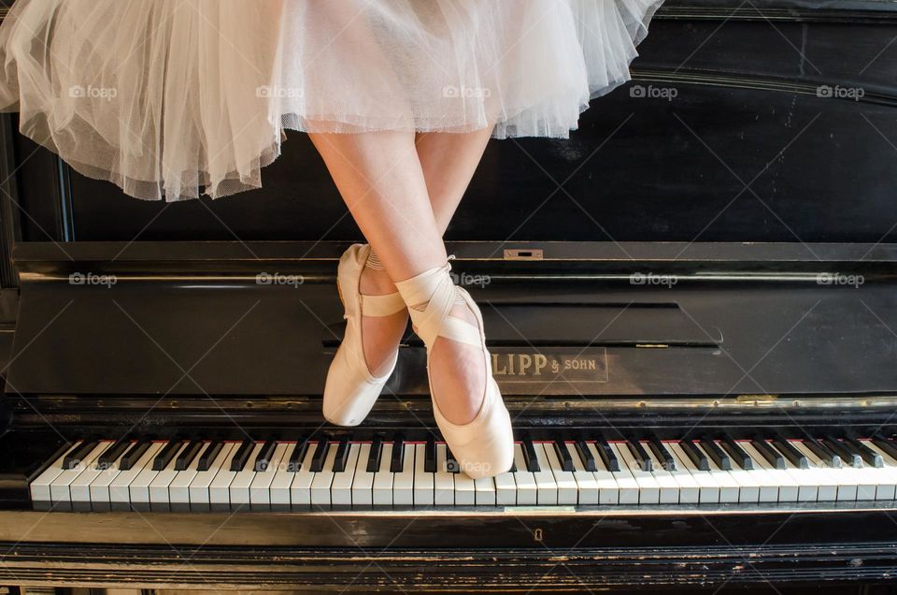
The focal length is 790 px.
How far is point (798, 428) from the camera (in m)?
1.06
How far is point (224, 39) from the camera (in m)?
0.84
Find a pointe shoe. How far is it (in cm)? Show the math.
Position in the image: (492, 414)
Endpoints: (427, 270), (494, 474)
Span in pixels = sqrt((494 - 427)**2 + (474 - 270)**2) = 215 px
Physical span ~ 24.3 cm
Depth = focal length * physical span / span in pixels = 790 * 24.3 / 215 = 89.3 cm
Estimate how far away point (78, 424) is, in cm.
103.9
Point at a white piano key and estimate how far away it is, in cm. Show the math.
Position in the image: (208, 478)
Endpoints: (191, 509), (230, 442)
Span in pixels = sqrt((230 - 191)**2 + (509 - 442)**2) = 78 px
Physical span ~ 9.2 cm
Depth = focal length * physical span / span in pixels = 790 * 9.2 / 78 = 93.2 cm
